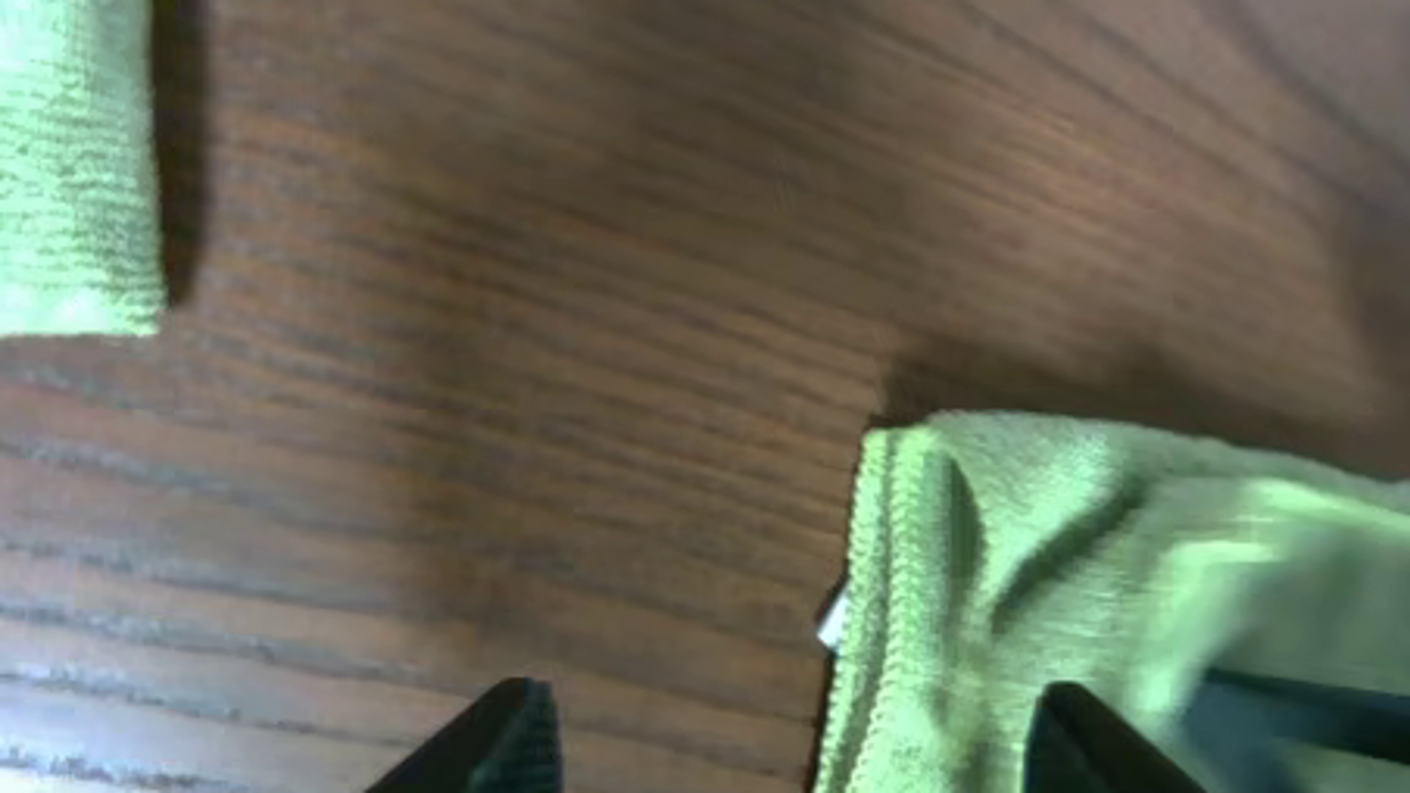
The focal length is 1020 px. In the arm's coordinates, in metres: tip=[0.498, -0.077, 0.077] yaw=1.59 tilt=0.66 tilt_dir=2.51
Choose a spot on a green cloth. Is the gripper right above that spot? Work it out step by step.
Green cloth: at (1096, 554)
Where the gripper would land: (564, 594)
Gap right in the picture ≈ 0.090 m
Gap up in the picture ≈ 0.006 m
Picture right, in the arm's axes = (cos(yaw), sin(yaw)) = (cos(1.59), sin(1.59)) = (-0.019, 1.000)
Picture up, in the arm's axes = (-sin(yaw), cos(yaw)) = (-1.000, -0.019)
Move = gap right × picture right + gap up × picture up = 0.090 × (-0.019, 1.000) + 0.006 × (-1.000, -0.019) = (-0.008, 0.090) m
Goal = tip + move = (0.498, -0.077) + (-0.008, 0.090) = (0.490, 0.013) m
Distance to move = √((-0.008)² + 0.090²) = 0.090 m
Lined up (within 0.02 m)? 0.090 ≥ 0.02, so no
